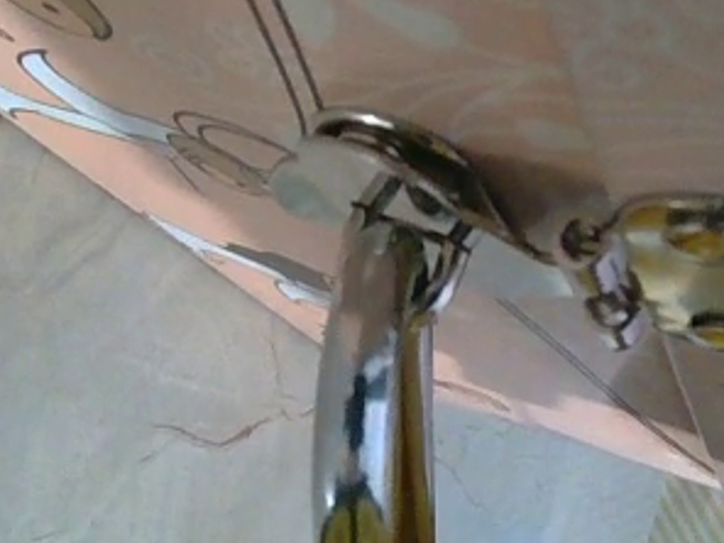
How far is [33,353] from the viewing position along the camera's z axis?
0.378ft

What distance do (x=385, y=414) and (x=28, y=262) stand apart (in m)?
0.07

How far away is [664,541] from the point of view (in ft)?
2.00

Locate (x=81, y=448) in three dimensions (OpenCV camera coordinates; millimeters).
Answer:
(-36, 23, 126)

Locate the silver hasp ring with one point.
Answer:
(382, 167)

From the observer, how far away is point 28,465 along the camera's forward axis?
0.12m

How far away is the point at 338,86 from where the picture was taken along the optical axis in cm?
6.2

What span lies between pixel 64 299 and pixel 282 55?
0.217 feet

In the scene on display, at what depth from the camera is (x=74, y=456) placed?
126mm

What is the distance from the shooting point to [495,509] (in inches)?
11.19

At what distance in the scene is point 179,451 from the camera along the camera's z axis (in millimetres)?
144

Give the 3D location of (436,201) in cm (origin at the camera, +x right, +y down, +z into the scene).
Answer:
(0.5, -0.5, 6.5)

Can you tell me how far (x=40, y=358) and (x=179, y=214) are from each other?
0.080 feet

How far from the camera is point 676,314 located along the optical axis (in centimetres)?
7.2

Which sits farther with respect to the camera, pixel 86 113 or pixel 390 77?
pixel 86 113

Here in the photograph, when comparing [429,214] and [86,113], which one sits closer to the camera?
[429,214]

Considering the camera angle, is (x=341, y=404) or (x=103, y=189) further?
(x=103, y=189)
